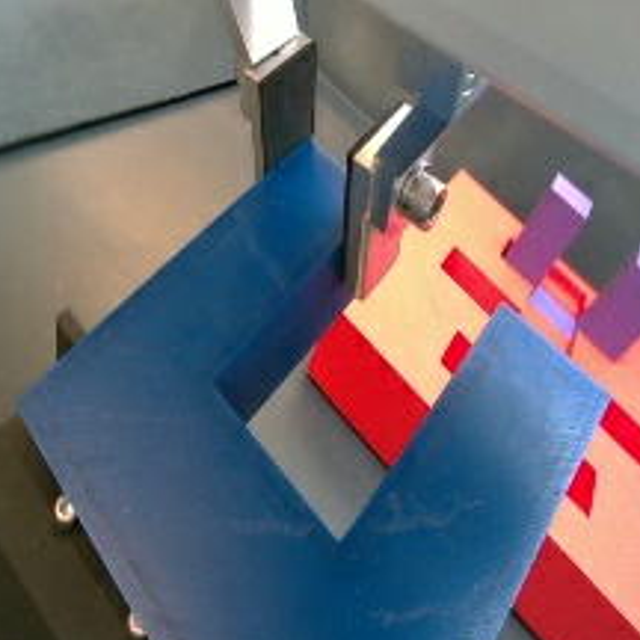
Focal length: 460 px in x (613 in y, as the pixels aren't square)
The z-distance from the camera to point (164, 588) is 9.1 centimeters.
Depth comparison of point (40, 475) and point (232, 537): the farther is point (40, 475).
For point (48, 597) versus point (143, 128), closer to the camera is point (48, 597).
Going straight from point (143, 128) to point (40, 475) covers 24.3 centimeters.
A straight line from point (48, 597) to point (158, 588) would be 13.1 centimeters long.
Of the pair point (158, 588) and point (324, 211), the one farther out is point (324, 211).
